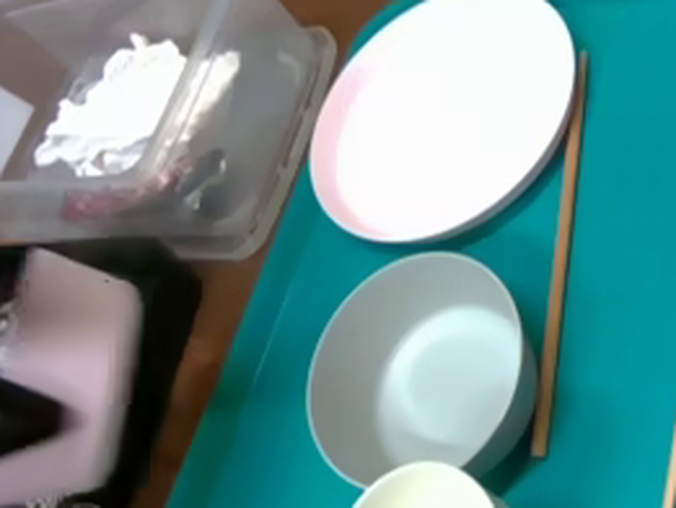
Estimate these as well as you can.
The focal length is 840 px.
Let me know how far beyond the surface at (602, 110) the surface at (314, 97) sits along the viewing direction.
15.4 centimetres

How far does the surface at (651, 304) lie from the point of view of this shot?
39.4 centimetres

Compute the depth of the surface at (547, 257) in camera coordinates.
44.3 centimetres

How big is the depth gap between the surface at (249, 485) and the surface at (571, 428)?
10.7 centimetres

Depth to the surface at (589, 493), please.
37.4 centimetres

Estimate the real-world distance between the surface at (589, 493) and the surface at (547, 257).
12.9 centimetres

